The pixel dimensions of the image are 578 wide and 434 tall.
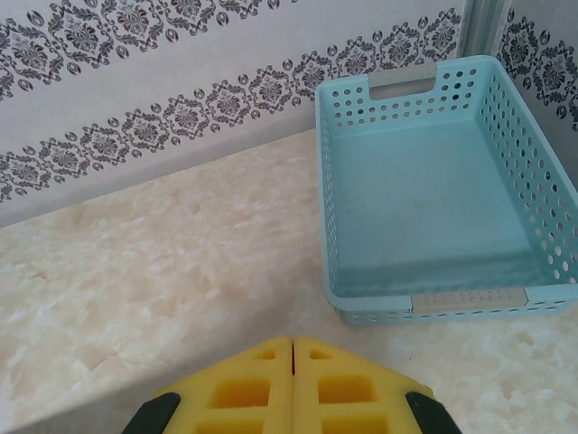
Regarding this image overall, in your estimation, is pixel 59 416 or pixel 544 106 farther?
pixel 544 106

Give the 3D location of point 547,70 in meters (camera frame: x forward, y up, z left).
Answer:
(0.386, 0.164, -0.284)

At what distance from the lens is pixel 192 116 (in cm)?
47.8

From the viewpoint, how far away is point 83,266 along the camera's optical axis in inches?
18.09

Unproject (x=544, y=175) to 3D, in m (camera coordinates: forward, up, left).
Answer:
(0.321, 0.041, -0.233)

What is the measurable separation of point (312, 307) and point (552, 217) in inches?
9.24

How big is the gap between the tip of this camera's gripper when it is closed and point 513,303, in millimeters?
225

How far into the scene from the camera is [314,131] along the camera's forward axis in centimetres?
51.3

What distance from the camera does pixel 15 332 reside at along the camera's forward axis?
423 millimetres

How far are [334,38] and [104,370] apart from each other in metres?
0.464

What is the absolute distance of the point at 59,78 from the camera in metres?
0.403

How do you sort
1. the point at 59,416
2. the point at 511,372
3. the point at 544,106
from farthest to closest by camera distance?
1. the point at 544,106
2. the point at 59,416
3. the point at 511,372

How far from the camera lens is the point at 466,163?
0.422m

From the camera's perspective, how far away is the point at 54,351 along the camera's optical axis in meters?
0.397

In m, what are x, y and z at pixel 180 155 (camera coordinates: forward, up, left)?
(0.521, 0.095, 0.160)

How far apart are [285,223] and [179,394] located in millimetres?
369

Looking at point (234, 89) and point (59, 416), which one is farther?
point (234, 89)

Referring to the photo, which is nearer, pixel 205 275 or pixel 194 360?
pixel 194 360

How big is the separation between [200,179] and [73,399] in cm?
29.8

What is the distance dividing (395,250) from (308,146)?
201 mm

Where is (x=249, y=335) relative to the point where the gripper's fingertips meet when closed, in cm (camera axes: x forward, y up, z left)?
(26.8, -8.1, 4.1)

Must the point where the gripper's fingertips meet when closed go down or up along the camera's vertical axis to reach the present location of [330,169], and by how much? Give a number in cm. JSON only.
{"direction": "up", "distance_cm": 9.8}

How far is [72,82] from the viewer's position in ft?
1.347

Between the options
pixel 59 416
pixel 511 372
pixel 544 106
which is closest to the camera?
pixel 511 372

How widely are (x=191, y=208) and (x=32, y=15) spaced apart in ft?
0.847

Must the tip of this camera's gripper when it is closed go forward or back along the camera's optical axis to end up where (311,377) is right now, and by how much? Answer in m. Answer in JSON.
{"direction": "back", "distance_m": 0.024}

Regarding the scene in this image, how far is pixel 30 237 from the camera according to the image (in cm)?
51.2
